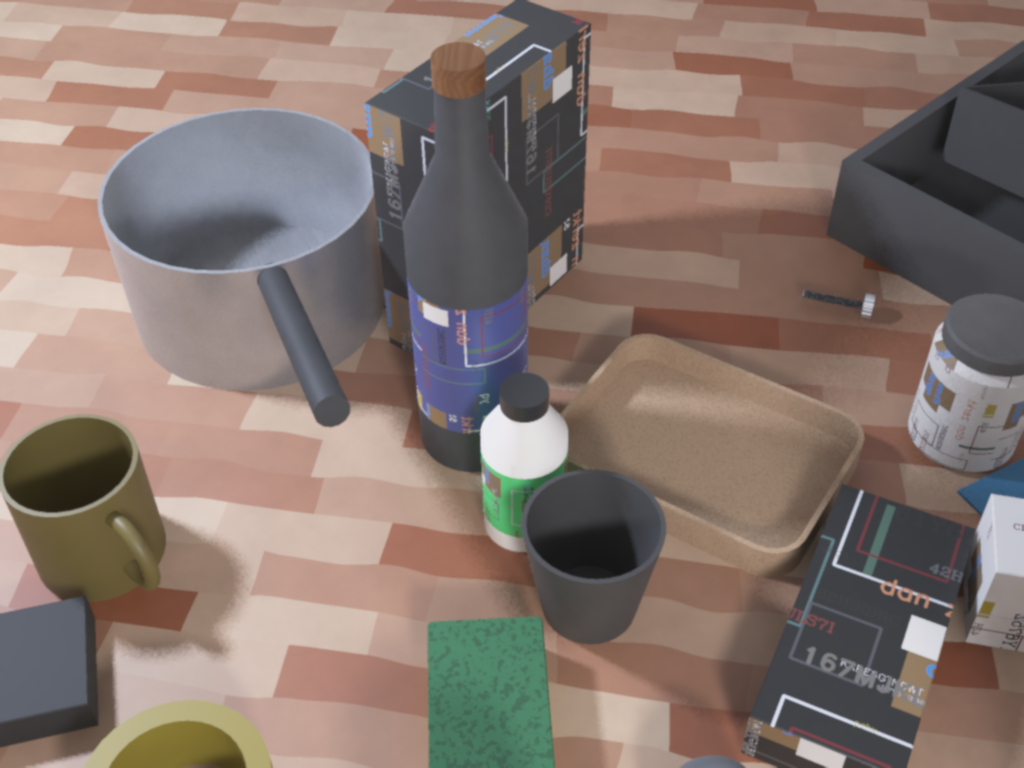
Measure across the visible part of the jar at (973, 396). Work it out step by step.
True span ~ 12.1 cm
Edges: (952, 468), (1005, 296)
Apparent span = sqrt((1005 - 952)**2 + (468 - 296)**2) = 180 px
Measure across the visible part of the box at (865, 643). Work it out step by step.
True span ~ 8.5 cm
Edges: (788, 618), (935, 667)
Apparent span = sqrt((935 - 788)**2 + (667 - 618)**2) = 155 px
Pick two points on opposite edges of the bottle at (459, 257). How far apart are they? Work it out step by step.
True span ~ 7.4 cm
Edges: (405, 257), (527, 257)
Apparent span = 527 - 405 = 122 px
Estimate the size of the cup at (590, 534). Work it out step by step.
True span ~ 10.1 cm
Edges: (553, 628), (615, 473)
Apparent span = sqrt((615 - 553)**2 + (628 - 473)**2) = 167 px
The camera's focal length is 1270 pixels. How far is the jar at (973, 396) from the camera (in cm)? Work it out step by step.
Distance = focal length * true span / apparent span = 1270 * 12.1 / 180 = 85.4 cm
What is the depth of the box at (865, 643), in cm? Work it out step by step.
Distance = focal length * true span / apparent span = 1270 * 8.5 / 155 = 69.6 cm
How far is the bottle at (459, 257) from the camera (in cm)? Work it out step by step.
Distance = focal length * true span / apparent span = 1270 * 7.4 / 122 = 77.0 cm
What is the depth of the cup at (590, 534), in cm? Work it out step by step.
Distance = focal length * true span / apparent span = 1270 * 10.1 / 167 = 76.8 cm
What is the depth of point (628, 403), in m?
0.916
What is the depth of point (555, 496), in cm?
77.0
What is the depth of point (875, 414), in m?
0.910
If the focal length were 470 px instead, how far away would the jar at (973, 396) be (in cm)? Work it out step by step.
Distance = focal length * true span / apparent span = 470 * 12.1 / 180 = 31.6 cm
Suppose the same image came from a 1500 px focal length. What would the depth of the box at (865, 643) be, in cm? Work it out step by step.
Distance = focal length * true span / apparent span = 1500 * 8.5 / 155 = 82.3 cm
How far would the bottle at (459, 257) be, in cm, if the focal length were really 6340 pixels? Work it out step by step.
Distance = focal length * true span / apparent span = 6340 * 7.4 / 122 = 384.6 cm
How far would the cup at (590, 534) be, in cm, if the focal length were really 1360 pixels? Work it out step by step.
Distance = focal length * true span / apparent span = 1360 * 10.1 / 167 = 82.3 cm
